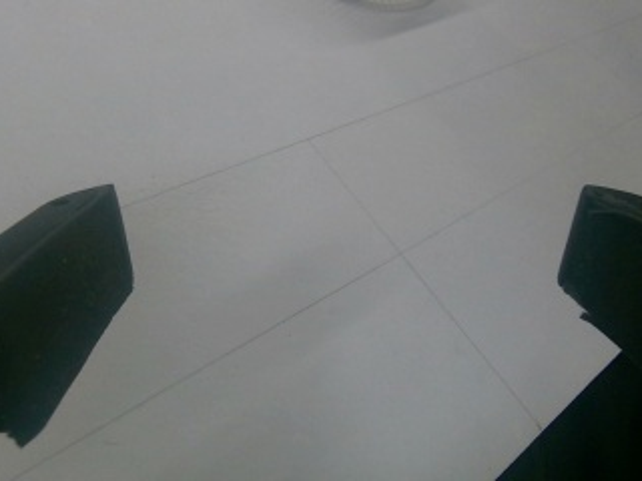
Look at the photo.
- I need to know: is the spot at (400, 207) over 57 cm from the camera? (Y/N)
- N.
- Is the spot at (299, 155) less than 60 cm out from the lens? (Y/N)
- Y.
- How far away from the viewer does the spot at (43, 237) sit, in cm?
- Approximately 6.4 cm.
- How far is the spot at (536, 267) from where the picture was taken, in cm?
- Approximately 25.6 cm.
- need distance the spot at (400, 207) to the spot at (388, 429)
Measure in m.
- Approximately 0.124 m.
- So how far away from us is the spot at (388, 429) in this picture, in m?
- Approximately 0.192 m.
